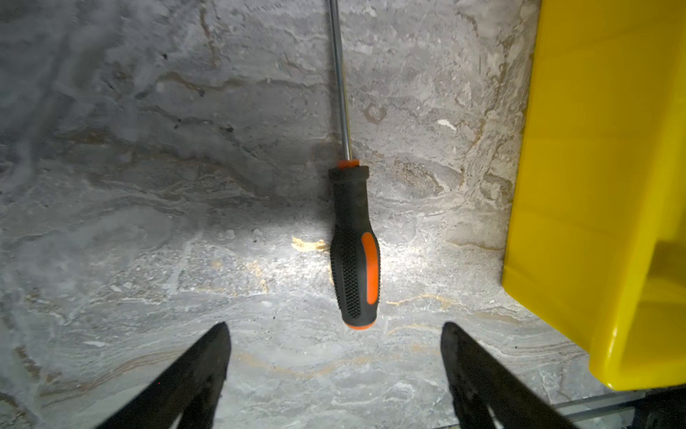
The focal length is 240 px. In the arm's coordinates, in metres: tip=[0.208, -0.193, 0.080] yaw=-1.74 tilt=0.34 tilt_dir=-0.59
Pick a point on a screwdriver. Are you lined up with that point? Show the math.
Screwdriver: at (356, 256)
Going straight down, the gripper lands at: (321, 266)
Offset right in the picture ≈ 0.019 m
Offset up in the picture ≈ 0.014 m
Picture right, in the arm's axes = (cos(yaw), sin(yaw)) = (cos(-1.74), sin(-1.74)) = (-0.168, -0.986)
Picture up, in the arm's axes = (-sin(yaw), cos(yaw)) = (0.986, -0.168)
Move = offset right · picture right + offset up · picture up = 0.019 · (-0.168, -0.986) + 0.014 · (0.986, -0.168) = (0.011, -0.021) m
Target = tip + move = (0.208, -0.193) + (0.011, -0.021) = (0.219, -0.214) m
Length of the move = √(0.011² + (-0.021)²) = 0.024 m
Lined up (within 0.02 m)? 0.024 ≥ 0.02, so no
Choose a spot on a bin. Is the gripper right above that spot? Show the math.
Bin: at (594, 270)
Going straight down, the gripper lands at: (321, 266)
Offset right in the picture ≈ 0.137 m
Offset up in the picture ≈ 0.013 m
Picture right, in the arm's axes = (cos(yaw), sin(yaw)) = (cos(-1.74), sin(-1.74)) = (-0.168, -0.986)
Picture up, in the arm's axes = (-sin(yaw), cos(yaw)) = (0.986, -0.168)
Move = offset right · picture right + offset up · picture up = 0.137 · (-0.168, -0.986) + 0.013 · (0.986, -0.168) = (-0.010, -0.137) m
Target = tip + move = (0.208, -0.193) + (-0.010, -0.137) = (0.198, -0.330) m
Length of the move = √((-0.010)² + (-0.137)²) = 0.137 m
Lined up (within 0.02 m)? 0.137 ≥ 0.02, so no
